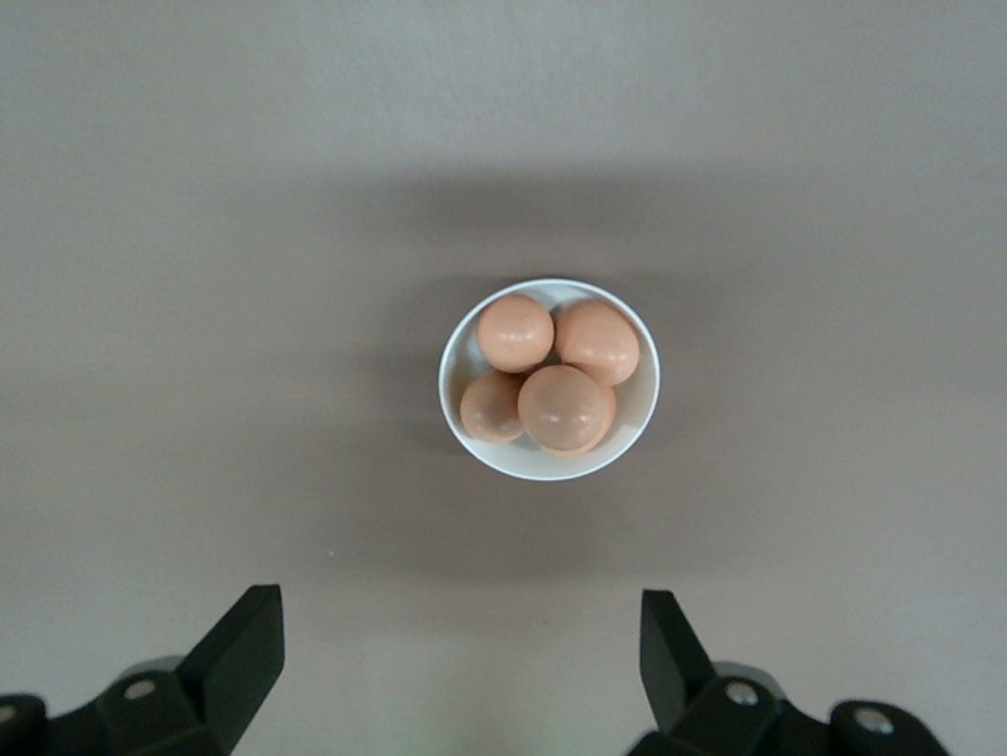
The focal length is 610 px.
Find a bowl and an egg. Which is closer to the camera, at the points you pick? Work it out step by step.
Bowl: at (520, 457), depth ≈ 36.0 cm
Egg: at (515, 331), depth ≈ 31.4 cm
Compare the depths: 31.4 < 36.0
Answer: egg
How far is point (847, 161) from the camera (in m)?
0.33
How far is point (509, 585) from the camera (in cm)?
44.6
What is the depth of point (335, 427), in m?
0.39
